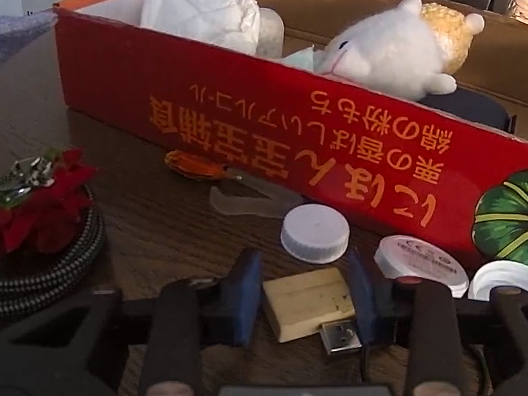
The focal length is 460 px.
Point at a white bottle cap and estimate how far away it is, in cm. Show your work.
Position in the image: (315, 232)
Edge pixels: (282, 228), (348, 239)
Size in the image = sqrt((348 - 282)^2 + (239 - 228)^2) = 67 px
Physical size ≈ 2.9 cm
Depth = focal length * physical size / size in the image = 460 * 2.9 / 67 = 19.9 cm
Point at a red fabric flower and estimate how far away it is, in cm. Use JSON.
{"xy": [41, 208], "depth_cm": 14.8}
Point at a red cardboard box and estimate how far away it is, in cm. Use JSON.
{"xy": [365, 128], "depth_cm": 18.0}
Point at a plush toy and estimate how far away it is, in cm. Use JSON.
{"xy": [390, 54], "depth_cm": 20.4}
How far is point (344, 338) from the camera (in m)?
0.153
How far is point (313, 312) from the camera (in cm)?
15.6
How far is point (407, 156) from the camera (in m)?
0.178
